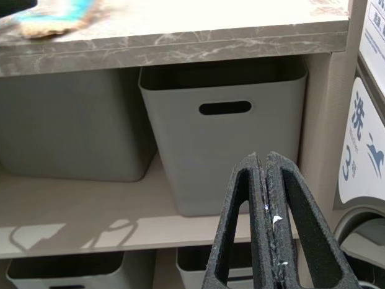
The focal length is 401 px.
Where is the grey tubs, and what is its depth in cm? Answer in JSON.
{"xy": [223, 135], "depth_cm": 64.0}
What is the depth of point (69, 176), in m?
0.877
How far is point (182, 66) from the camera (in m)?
0.669
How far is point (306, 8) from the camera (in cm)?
45.2
